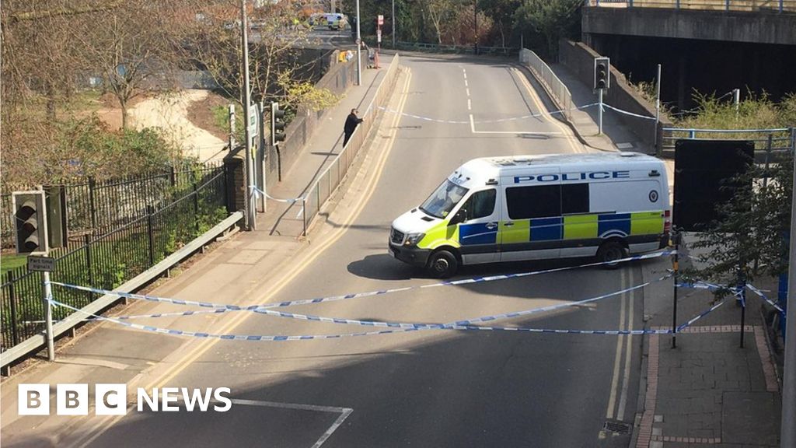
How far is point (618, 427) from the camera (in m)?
11.48
